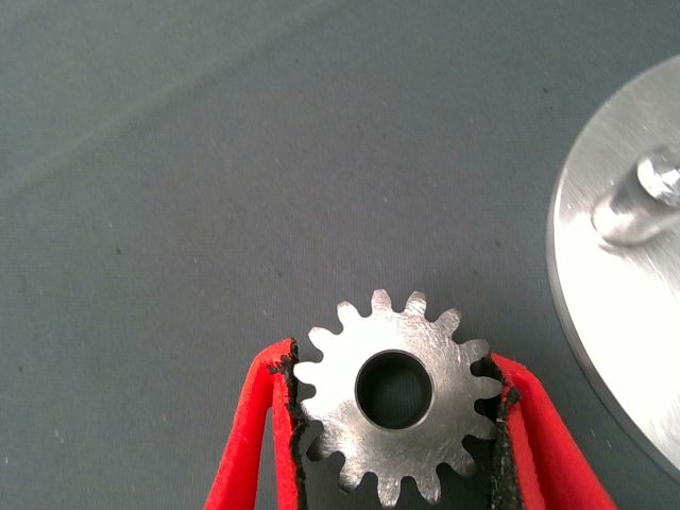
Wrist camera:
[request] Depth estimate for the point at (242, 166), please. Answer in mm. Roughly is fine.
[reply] about 130 mm
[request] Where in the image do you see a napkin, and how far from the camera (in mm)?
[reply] no napkin visible
